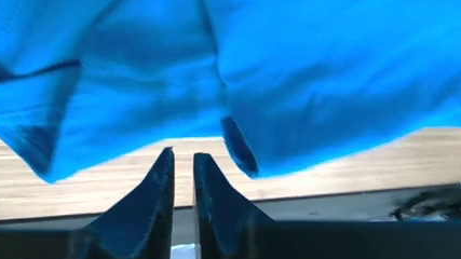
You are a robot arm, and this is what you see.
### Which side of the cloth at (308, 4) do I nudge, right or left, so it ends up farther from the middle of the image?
Left

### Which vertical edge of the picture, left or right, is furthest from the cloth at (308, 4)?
Left

